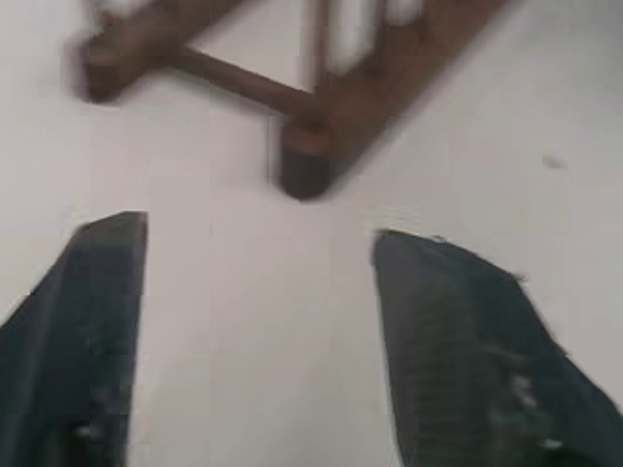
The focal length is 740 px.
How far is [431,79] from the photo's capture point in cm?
28.4

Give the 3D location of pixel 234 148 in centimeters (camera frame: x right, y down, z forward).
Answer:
(-2.7, -3.0, 25.7)

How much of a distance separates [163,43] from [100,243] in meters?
0.216

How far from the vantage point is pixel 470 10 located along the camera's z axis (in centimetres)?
29.9

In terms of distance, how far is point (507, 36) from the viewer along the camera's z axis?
0.313 metres

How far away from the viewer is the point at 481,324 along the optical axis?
77 mm

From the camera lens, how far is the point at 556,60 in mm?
300

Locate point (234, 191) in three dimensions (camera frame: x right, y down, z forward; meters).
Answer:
(-0.026, -0.014, 0.243)

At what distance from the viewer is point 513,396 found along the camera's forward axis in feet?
0.234

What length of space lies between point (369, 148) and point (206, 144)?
0.057m

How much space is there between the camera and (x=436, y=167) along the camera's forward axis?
0.838 feet

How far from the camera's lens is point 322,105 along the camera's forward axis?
0.789 ft

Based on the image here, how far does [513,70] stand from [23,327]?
260 millimetres

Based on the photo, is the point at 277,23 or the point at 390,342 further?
the point at 277,23

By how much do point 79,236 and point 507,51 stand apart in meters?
0.256

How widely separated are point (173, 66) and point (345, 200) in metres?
0.095

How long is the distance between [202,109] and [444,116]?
8.8 cm

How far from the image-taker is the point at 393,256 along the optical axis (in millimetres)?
100

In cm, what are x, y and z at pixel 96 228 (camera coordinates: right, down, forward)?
(-2.5, -0.1, 8.5)
